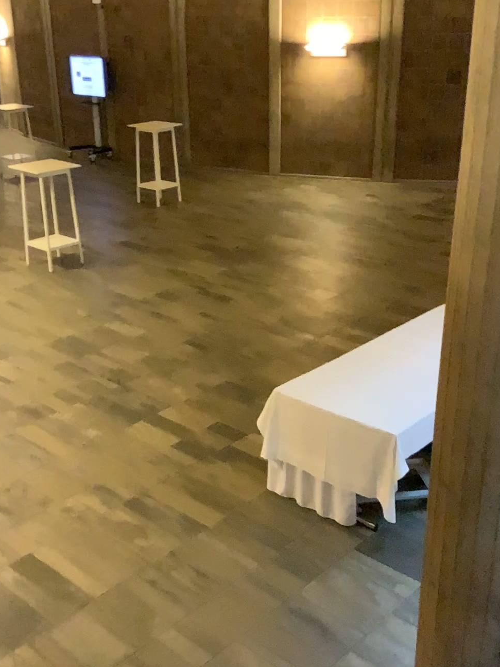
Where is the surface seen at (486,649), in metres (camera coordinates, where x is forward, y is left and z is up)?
(2.88, -0.83, -1.11)

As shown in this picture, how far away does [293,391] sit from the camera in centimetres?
498

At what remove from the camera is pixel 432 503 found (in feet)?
9.39

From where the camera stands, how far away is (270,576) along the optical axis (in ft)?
14.7

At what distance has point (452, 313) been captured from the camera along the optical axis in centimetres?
258

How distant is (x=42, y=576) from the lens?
4.45 metres

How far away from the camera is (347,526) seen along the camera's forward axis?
4.86m

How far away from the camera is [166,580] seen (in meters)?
4.43

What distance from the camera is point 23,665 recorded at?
12.5ft

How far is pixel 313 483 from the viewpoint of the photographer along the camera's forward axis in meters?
4.94
